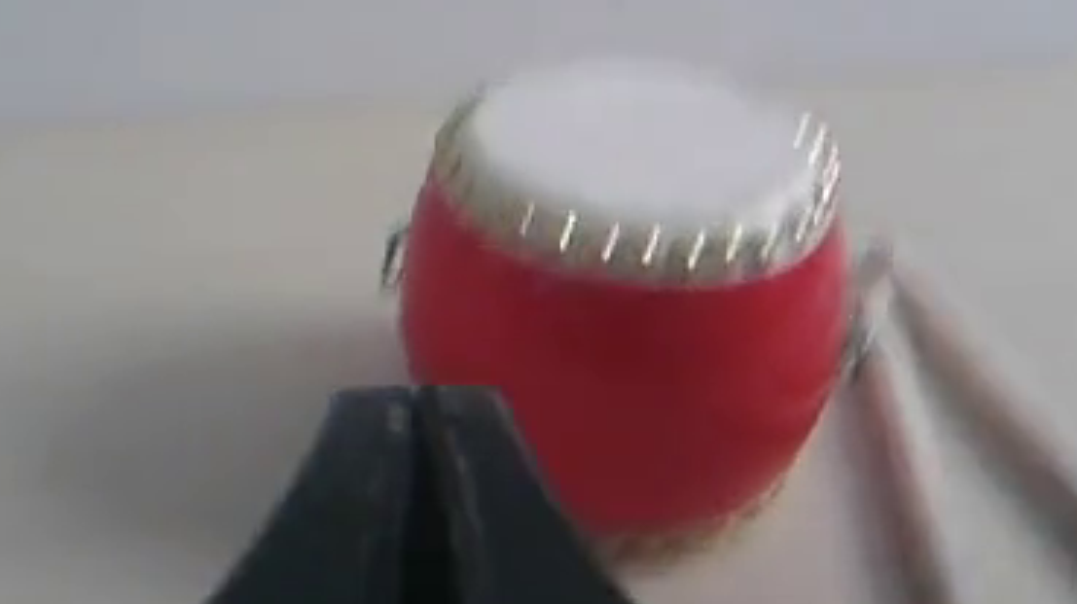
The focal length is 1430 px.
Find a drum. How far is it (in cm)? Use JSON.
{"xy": [626, 264], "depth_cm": 39.0}
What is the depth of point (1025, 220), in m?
0.625
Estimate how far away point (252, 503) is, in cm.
44.9
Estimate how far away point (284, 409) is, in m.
0.492
